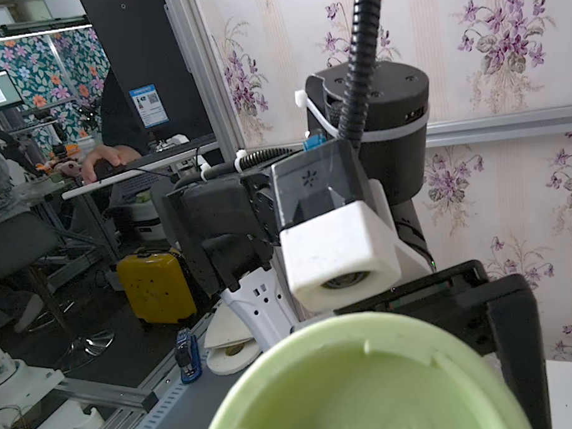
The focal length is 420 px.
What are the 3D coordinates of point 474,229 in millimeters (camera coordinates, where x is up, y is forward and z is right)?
(-23, 663, 319)

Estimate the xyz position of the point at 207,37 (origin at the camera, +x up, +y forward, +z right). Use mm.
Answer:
(269, 762, -118)

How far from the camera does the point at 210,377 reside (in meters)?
0.904

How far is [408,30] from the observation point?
0.595 m

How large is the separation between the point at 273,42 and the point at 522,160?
423 millimetres

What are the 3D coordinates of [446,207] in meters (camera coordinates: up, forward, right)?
(0.011, 0.675, 0.274)

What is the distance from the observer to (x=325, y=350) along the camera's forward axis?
89mm

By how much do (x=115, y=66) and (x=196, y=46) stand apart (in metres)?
0.197

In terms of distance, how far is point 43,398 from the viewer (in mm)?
1015

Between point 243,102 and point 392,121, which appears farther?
point 243,102

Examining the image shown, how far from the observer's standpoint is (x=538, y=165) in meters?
0.573

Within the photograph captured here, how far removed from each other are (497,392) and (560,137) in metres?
0.597

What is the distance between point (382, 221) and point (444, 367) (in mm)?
78

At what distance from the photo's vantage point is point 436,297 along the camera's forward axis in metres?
0.184

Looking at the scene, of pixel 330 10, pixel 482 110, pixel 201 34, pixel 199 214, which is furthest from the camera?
pixel 201 34

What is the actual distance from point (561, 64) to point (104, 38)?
2.448 ft

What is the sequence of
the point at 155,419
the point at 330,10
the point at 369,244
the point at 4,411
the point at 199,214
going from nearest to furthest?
the point at 369,244 → the point at 199,214 → the point at 330,10 → the point at 155,419 → the point at 4,411

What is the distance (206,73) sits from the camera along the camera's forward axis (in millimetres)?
760

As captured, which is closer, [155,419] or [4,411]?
[155,419]

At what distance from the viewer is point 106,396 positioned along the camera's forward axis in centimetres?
93.3

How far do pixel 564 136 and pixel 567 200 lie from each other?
3.70 inches

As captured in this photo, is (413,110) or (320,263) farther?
(413,110)

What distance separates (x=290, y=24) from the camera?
68.2cm
